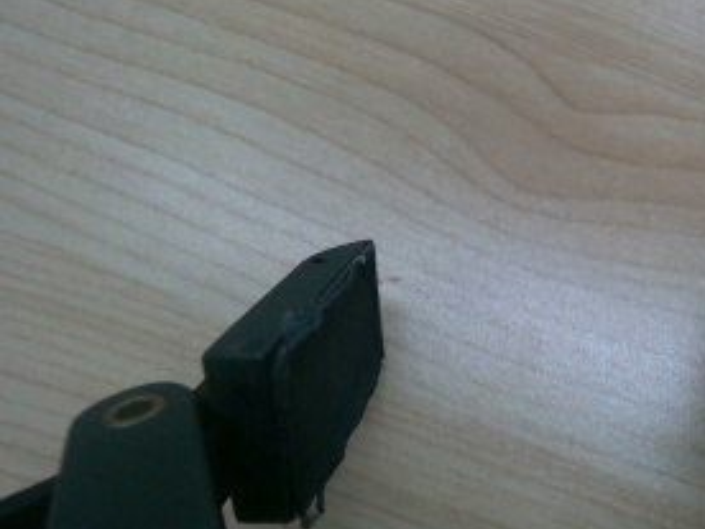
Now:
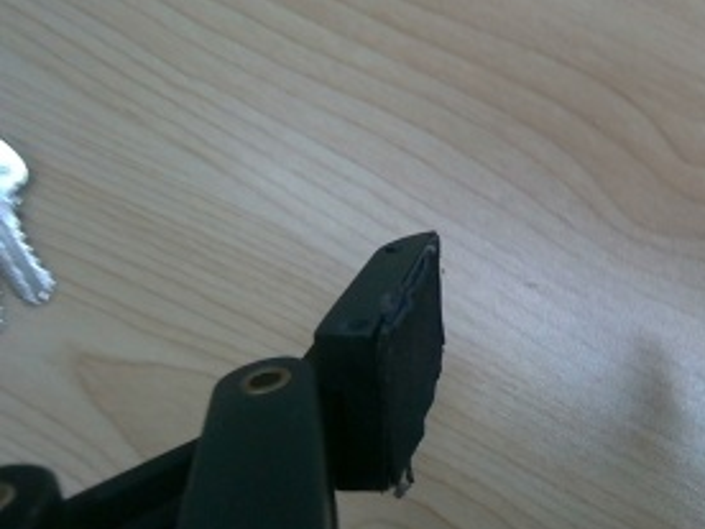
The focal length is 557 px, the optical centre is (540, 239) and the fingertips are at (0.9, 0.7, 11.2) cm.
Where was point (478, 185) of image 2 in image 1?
[320, 164]
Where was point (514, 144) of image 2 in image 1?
[362, 109]
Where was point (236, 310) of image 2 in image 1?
out of view
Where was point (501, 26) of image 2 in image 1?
out of view
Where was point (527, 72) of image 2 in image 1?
[374, 23]
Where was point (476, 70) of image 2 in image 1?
[311, 26]
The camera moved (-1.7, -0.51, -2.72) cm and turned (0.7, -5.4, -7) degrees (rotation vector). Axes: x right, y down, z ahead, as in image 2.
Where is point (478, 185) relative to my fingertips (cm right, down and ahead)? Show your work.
Same point in image 1: (320, 164)
Lens distortion: small
With the camera's turn undone = (320, 164) rotated by (-0.7, 5.4, 7) degrees = (389, 151)
Parallax in x = 389 - 478 = -89 px
Pixels from centre = 389 - 540 = -151 px
Depth = (focal length * move right - pixels from centre * move ahead) / parallax = (557 * (-1.7) - (-151) * (-2.72)) / (-89) = (-946.9 - 410.72) / (-89) = -1357.62 / (-89) = 15.3 cm
Right of the camera = (x - centre x) * depth / focal length = (478 - 540) * 15.3 / 557 = -1.7 cm
Down from the camera = (y - centre y) * depth / focal length = (185 - 239) * 15.3 / 557 = -1.5 cm
Offset = (right, down, depth) - fingertips = (-1.7, -1.5, 15.3) - (0.9, 0.7, 11.2) = (-2.6, -2.2, 4.1) cm
Between the fingers? no
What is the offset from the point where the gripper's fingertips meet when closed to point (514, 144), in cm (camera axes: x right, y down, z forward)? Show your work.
Same point in image 1: (362, 109)
Lens distortion: small
With the camera's turn undone = (362, 109) rotated by (-0.7, 5.4, 7) degrees = (435, 102)
Parallax in x = 435 - 514 = -79 px
Pixels from centre = 435 - 540 = -105 px
Depth = (focal length * move right - pixels from centre * move ahead) / parallax = (557 * (-1.7) - (-105) * (-2.72)) / (-79) = (-946.9 - 285.6) / (-79) = -1232.5 / (-79) = 15.6 cm
Right of the camera = (x - centre x) * depth / focal length = (514 - 540) * 15.6 / 557 = -0.7 cm
Down from the camera = (y - centre y) * depth / focal length = (144 - 239) * 15.6 / 557 = -2.7 cm
Offset = (right, down, depth) - fingertips = (-0.7, -2.7, 15.6) - (0.9, 0.7, 11.2) = (-1.6, -3.4, 4.4) cm
Between the fingers? no
